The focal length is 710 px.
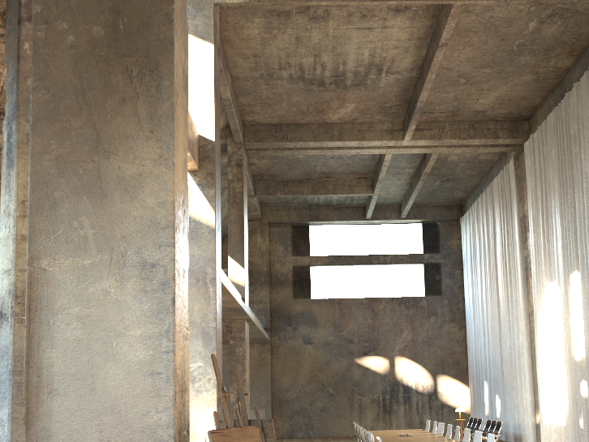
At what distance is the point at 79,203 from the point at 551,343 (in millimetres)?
15002

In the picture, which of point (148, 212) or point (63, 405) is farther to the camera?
point (148, 212)

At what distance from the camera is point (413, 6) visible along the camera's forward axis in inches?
579

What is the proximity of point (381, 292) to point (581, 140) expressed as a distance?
41.7 m

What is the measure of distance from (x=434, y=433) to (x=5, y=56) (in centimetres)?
1295

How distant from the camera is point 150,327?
17.3 ft

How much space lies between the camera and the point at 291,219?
29453mm

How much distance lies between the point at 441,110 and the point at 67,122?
50.7 feet

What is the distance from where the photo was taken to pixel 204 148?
42.1 feet

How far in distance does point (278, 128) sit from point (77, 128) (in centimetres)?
1518

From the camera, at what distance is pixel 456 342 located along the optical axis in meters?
28.4

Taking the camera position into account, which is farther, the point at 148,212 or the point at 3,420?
the point at 3,420

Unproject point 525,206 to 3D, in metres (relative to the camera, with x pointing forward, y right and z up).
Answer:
(20.78, 6.76, 0.43)

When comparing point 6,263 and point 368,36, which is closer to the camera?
point 6,263

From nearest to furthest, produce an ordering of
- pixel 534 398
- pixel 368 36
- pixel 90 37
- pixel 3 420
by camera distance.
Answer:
pixel 90 37, pixel 3 420, pixel 368 36, pixel 534 398

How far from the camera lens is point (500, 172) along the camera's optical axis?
22.9 meters

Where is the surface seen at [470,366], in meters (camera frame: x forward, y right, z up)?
(26.83, 6.82, -5.62)

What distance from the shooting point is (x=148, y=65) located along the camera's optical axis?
5744 mm

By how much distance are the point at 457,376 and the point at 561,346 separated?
11.5 meters

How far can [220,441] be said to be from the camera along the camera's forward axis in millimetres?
5106

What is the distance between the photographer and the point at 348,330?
2862 cm

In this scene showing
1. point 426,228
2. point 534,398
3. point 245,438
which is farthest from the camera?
point 426,228

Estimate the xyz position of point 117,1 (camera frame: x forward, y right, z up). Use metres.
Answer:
(5.87, -1.37, 1.69)
